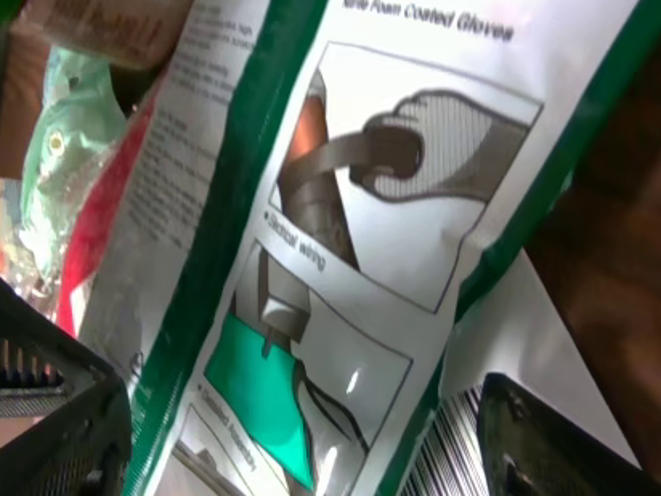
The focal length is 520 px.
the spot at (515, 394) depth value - 8.6 centimeters
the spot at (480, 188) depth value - 9.3 centimeters
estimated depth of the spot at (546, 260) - 11.1 centimeters
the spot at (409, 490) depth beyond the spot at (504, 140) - 3.5 centimeters
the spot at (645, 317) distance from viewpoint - 9.9 centimeters
